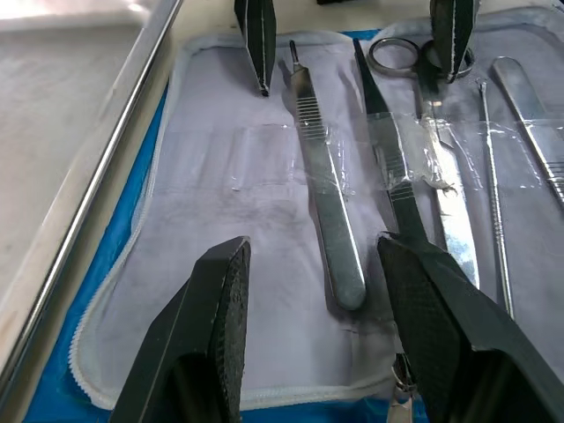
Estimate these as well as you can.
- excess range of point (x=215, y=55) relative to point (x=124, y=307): 0.063m
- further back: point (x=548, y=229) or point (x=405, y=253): Point (x=548, y=229)
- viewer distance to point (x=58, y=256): 0.103m
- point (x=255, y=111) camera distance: 0.144m
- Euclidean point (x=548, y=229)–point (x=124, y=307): 0.130m
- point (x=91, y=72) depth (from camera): 0.183m
